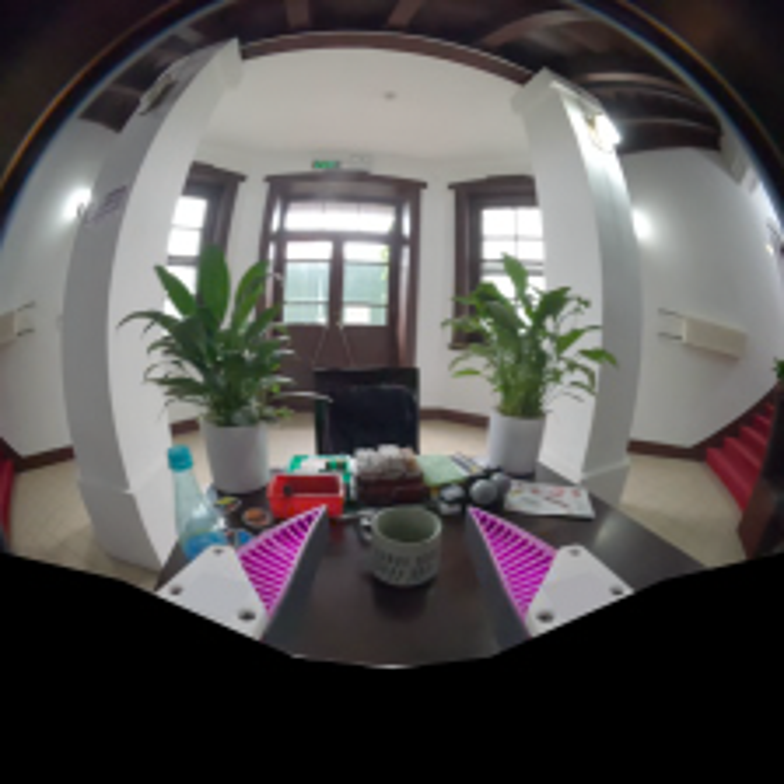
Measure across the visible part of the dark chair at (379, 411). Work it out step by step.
Physical size ≈ 37.4 cm
Opposite edges: (316, 411), (418, 411)
Size in pixels = 418 - 316 = 102 px
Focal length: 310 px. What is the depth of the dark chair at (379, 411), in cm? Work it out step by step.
Depth = focal length * physical size / size in pixels = 310 * 37.4 / 102 = 113.7 cm
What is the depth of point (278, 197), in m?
2.815
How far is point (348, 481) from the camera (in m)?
0.634
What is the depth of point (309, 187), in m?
2.893
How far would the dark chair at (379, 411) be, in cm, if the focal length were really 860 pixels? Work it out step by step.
Depth = focal length * physical size / size in pixels = 860 * 37.4 / 102 = 315.3 cm
